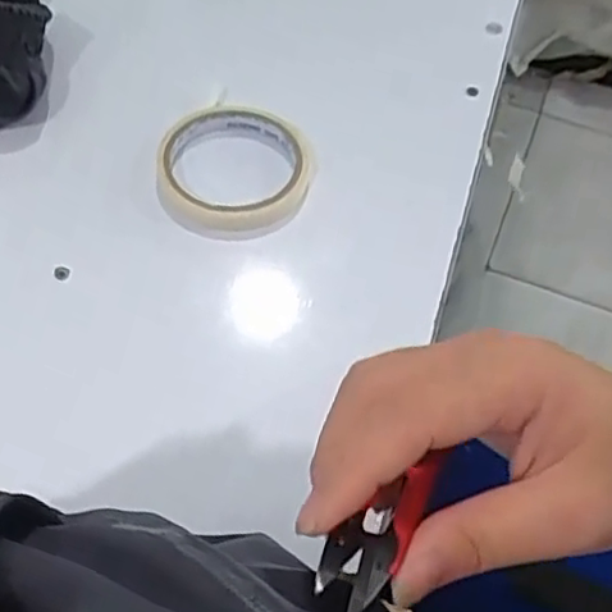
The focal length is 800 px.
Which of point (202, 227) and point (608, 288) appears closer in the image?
point (202, 227)

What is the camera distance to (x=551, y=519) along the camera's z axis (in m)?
0.227

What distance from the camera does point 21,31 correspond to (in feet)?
1.595

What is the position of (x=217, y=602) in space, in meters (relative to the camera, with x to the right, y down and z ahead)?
(-0.024, 0.079, 0.206)

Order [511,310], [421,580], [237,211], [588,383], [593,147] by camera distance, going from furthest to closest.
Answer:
[593,147] → [511,310] → [237,211] → [588,383] → [421,580]

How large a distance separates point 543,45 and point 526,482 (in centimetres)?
151.3

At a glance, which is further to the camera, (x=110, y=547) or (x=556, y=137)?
(x=556, y=137)

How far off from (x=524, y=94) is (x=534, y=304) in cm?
47.7

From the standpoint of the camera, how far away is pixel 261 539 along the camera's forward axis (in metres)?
0.351

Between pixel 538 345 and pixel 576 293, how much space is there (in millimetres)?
1307

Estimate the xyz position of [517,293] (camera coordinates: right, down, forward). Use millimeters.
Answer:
(361, -18, 1399)

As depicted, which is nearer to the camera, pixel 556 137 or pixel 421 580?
pixel 421 580

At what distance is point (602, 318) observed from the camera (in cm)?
140.3

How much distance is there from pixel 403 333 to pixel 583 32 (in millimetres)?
662

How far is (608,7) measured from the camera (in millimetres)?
1583

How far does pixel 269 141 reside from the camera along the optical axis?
0.527 meters

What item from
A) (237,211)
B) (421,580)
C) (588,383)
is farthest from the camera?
(237,211)

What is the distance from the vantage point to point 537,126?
161.0cm

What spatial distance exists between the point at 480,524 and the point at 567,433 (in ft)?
0.122

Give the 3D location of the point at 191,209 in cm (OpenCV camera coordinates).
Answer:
(-6.9, -5.7, 47.8)

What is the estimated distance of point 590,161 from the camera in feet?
5.167

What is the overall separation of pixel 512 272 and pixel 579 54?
464mm

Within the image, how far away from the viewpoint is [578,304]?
140.3 cm
